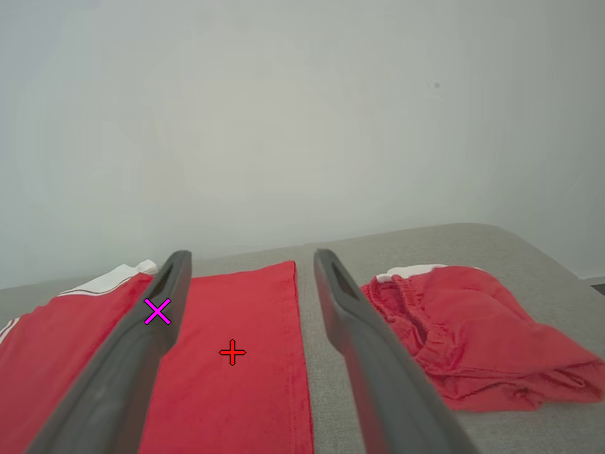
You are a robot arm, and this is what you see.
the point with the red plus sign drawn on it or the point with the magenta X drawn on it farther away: the point with the red plus sign drawn on it
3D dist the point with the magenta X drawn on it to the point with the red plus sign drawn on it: 10.5 inches
